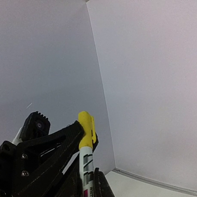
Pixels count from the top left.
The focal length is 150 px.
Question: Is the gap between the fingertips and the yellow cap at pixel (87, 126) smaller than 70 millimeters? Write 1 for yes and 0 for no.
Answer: 1

